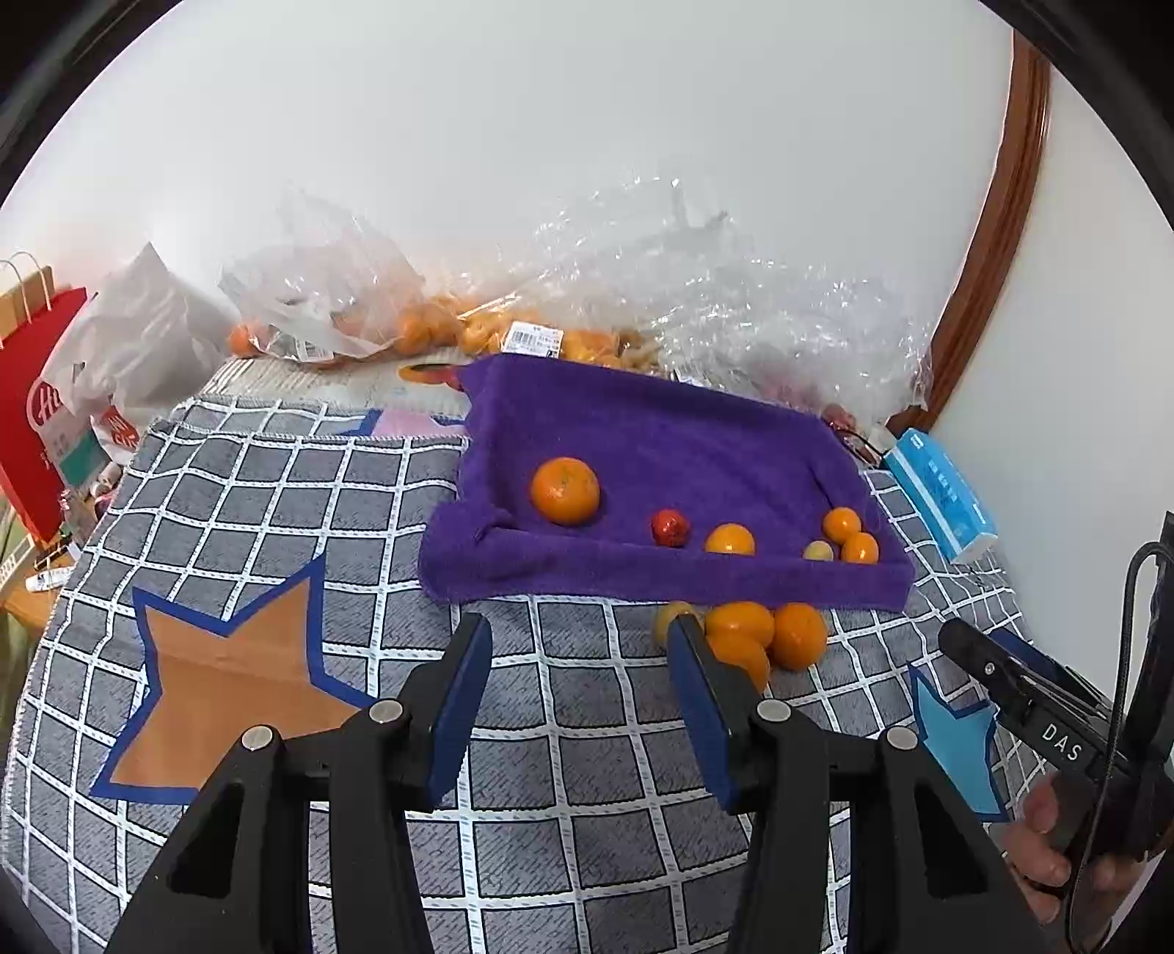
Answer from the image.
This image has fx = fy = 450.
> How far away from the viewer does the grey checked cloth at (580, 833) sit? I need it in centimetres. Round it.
15
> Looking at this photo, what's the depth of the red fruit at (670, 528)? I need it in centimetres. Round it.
28
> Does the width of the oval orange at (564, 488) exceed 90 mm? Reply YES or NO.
NO
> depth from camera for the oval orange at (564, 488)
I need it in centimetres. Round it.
26
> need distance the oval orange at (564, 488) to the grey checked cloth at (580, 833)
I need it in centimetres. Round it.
18
